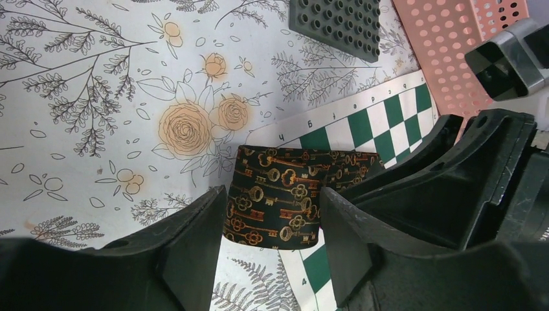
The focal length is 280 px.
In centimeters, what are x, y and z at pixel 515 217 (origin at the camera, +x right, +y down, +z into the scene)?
(12.8, 3.1, 14.7)

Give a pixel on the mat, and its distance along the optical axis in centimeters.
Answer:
(98, 98), 17.1 centimeters

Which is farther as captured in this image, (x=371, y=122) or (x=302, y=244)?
(x=371, y=122)

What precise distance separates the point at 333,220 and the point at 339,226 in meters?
0.011

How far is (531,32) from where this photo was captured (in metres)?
0.156

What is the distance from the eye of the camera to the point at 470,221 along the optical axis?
0.151m

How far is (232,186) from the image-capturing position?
19.6 cm

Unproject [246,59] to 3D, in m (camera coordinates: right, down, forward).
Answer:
(-0.024, -0.083, 0.233)

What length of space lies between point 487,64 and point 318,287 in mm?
236

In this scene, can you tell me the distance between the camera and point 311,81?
0.907 ft

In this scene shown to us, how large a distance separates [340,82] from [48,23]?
0.808 feet

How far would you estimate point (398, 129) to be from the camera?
36.5 centimetres

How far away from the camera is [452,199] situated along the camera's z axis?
6.44 inches

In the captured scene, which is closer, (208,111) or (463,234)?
(463,234)

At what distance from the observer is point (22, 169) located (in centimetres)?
15.0

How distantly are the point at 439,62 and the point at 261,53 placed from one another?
0.272m

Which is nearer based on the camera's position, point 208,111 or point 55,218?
point 55,218

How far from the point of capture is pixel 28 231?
0.151 meters
